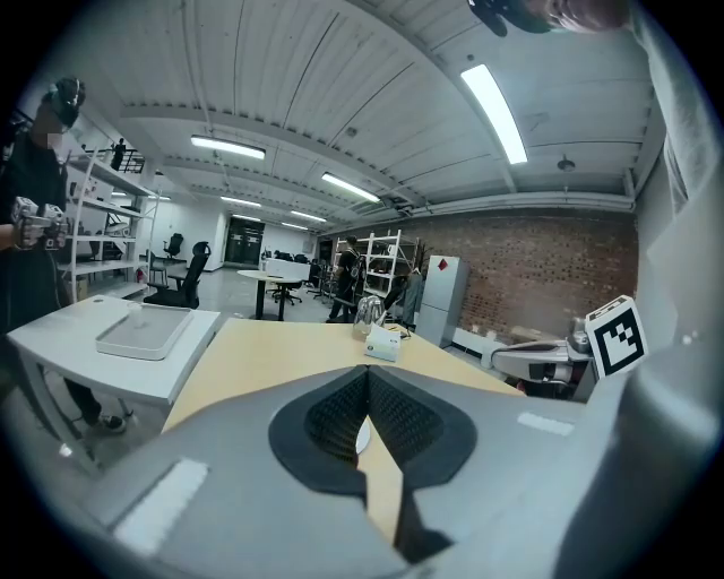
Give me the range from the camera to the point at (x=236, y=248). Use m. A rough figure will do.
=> 4.71 meters.
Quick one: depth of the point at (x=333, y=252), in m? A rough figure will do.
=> 5.06 meters.
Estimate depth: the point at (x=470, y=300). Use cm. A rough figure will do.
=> 267 centimeters.
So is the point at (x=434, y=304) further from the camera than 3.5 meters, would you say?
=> No.
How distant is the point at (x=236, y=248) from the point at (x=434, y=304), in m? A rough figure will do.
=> 5.85 meters.
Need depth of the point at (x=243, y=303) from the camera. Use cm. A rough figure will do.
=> 289 centimeters.
